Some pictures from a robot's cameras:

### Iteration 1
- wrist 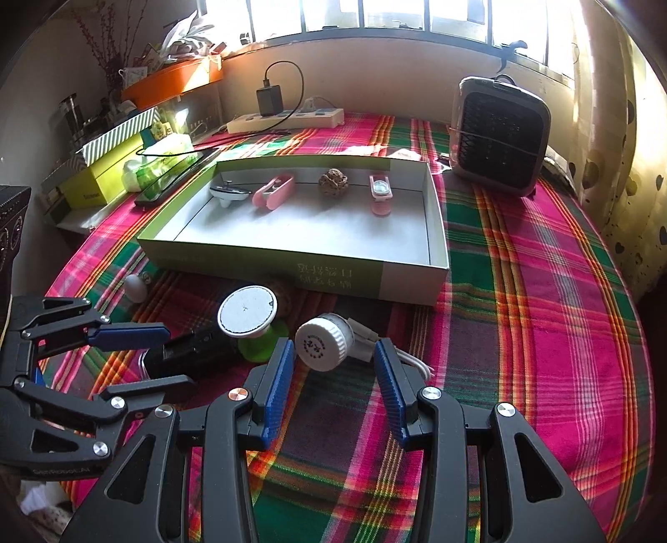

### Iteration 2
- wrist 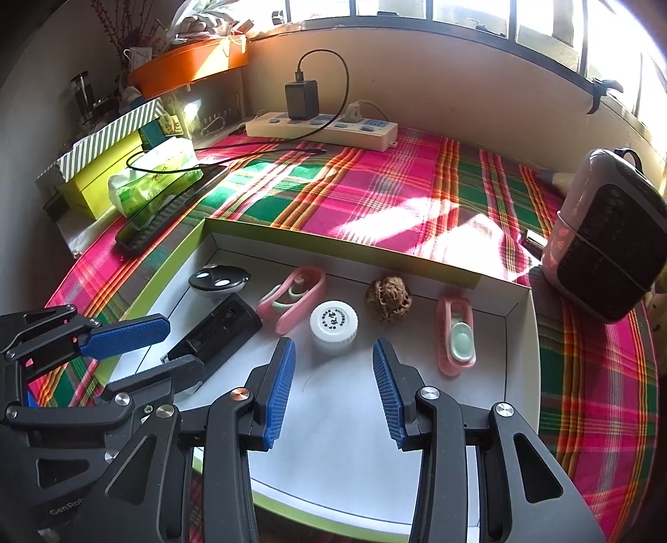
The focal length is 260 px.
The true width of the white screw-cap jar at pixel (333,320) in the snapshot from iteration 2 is 0.026 m.
